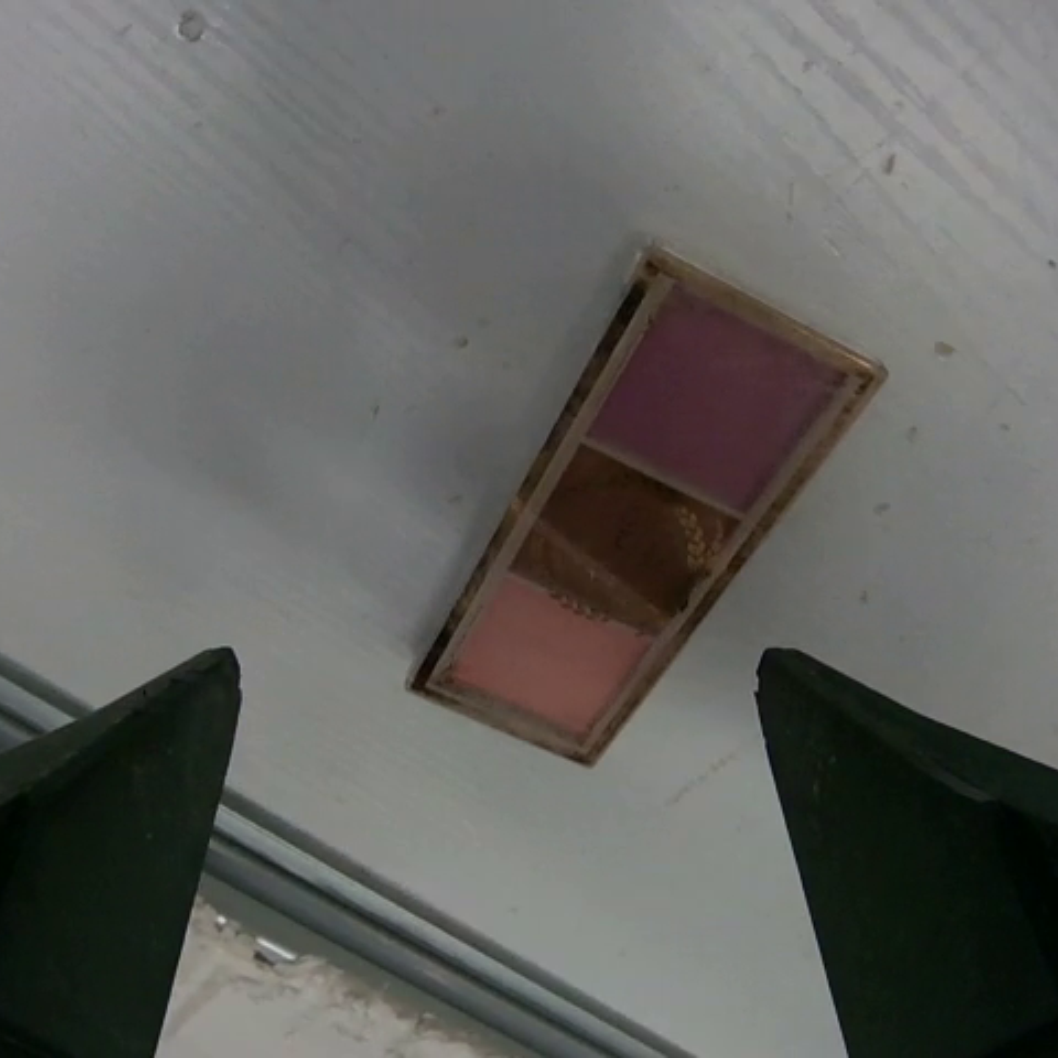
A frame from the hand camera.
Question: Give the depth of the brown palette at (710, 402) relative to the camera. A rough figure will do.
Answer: 15 centimetres.

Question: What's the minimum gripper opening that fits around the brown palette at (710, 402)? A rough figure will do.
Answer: 4 centimetres.

